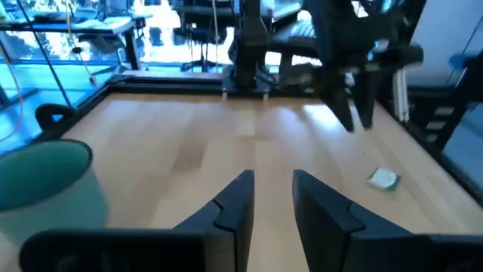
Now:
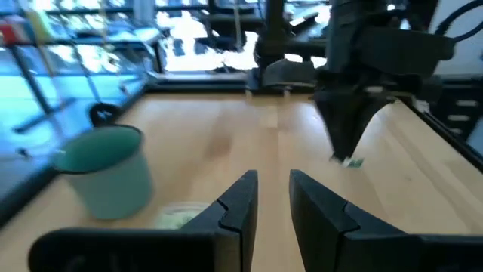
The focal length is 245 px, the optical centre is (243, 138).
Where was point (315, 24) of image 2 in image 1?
[296, 22]
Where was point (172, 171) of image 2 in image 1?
[133, 188]
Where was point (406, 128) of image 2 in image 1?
[387, 138]
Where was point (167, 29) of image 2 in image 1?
[142, 18]
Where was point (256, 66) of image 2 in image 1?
[234, 64]
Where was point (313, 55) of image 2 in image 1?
[295, 54]
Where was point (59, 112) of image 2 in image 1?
[18, 104]
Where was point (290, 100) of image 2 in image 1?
[268, 104]
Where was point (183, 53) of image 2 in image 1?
[161, 43]
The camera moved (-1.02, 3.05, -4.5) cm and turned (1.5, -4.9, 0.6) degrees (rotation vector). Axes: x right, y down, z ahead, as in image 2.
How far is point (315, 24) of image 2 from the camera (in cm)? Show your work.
Same point in image 1: (296, 22)
Lens distortion: small
Without the rotation = (296, 22) rotated by (-1.5, 4.9, -0.6) degrees = (316, 27)
Disparity in y = 27 - 24 = 3 px, too small to triangulate
Depth by eye ≈ 118.2 cm
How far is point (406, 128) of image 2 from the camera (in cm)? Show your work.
Same point in image 1: (387, 138)
Lens distortion: small
Without the rotation = (387, 138) rotated by (-1.5, 4.9, -0.6) degrees = (417, 143)
Disparity in y = 143 - 128 = 15 px
Pixels from centre = 143 - 138 = 5 px
Depth = (focal length * move down - pixels from centre * move ahead) / disparity = (245 * 3.05 - 5 * (-4.5)) / 15 = (747.25 - (-22.5)) / 15 = 769.75 / 15 = 51.3 cm
